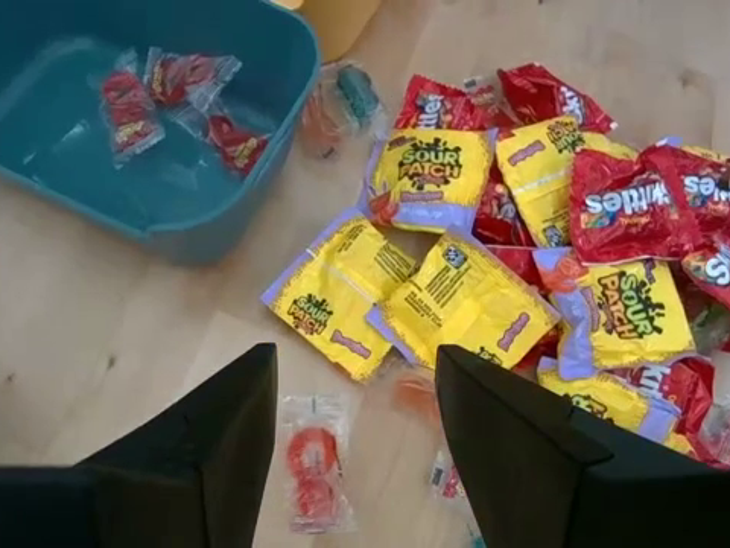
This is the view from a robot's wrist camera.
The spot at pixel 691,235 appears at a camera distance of 300 mm.
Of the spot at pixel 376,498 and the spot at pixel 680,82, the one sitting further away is the spot at pixel 680,82.
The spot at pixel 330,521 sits 241 mm from the camera.
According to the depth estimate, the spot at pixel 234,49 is 286 mm from the camera.
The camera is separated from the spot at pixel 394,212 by 296 mm.
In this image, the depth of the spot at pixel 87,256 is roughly 270 mm.
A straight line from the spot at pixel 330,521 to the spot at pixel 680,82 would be 419 mm long.
